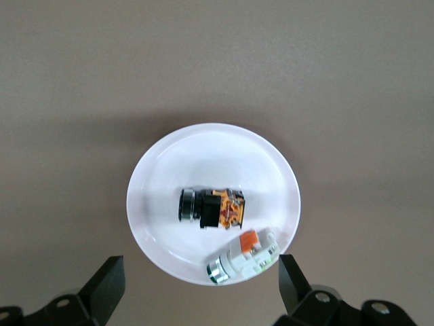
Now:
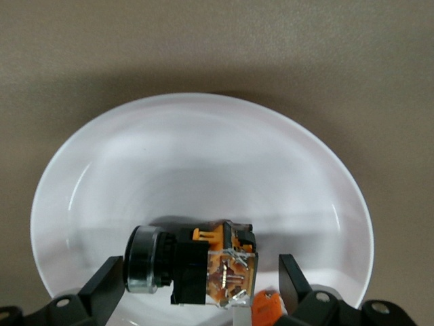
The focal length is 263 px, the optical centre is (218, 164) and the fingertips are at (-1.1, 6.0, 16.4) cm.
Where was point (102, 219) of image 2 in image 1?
[161, 187]
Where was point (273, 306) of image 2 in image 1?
[251, 237]
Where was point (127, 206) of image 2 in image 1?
[176, 179]
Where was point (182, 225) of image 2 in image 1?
[205, 189]
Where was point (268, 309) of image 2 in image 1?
[249, 238]
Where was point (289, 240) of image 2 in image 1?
[260, 199]
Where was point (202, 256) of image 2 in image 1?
[218, 201]
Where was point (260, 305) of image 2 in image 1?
[245, 237]
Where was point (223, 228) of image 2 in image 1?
[227, 191]
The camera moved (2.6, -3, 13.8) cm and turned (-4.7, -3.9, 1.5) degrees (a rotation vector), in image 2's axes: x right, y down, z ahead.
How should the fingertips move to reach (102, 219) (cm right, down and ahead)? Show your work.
Same point in image 1: (161, 187)
Lens distortion: small
Without the rotation = (161, 187) rotated by (4.7, 3.9, -1.5) degrees = (180, 166)
Parallax in x = 180 − 102 = 78 px
Pixels from centre = 180 − 218 = -38 px
Depth = (focal length × move right − pixels from centre × move ahead) / parallax = (263 × 2.6 − (-38) × 13.8) / 78 = (683.8 − (-524.4)) / 78 = 1208.2 / 78 = 15.5 cm
Right of the camera = (x − centre x) × depth / focal length = (102 − 218) × 15.5 / 263 = -6.8 cm
Down from the camera = (y − centre y) × depth / focal length = (219 − 164) × 15.5 / 263 = 3.2 cm
From the fingertips = (right, down, depth) − fingertips = (-6.8, 3.2, 15.5) − (-1.1, 6.0, 16.4) = (-5.7, -2.8, -0.9) cm
Between the fingers? no
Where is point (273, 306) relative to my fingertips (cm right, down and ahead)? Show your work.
Same point in image 1: (251, 237)
Lens distortion: small
Without the rotation = (251, 237) rotated by (4.7, 3.9, -1.5) degrees = (270, 214)
Parallax in y = 214 − 306 = -92 px
Pixels from centre = 214 − 164 = 50 px
Depth = (focal length × move down − pixels from centre × move ahead) / parallax = (263 × (-3) − 50 × 13.8) / (-92) = (-789 − 690) / (-92) = -1479 / (-92) = 16.1 cm
Right of the camera = (x − centre x) × depth / focal length = (273 − 218) × 16.1 / 263 = 3.4 cm
Down from the camera = (y − centre y) × depth / focal length = (306 − 164) × 16.1 / 263 = 8.7 cm
From the fingertips = (right, down, depth) − fingertips = (3.4, 8.7, 16.1) − (-1.1, 6.0, 16.4) = (4.5, 2.7, -0.3) cm
Between the fingers? no
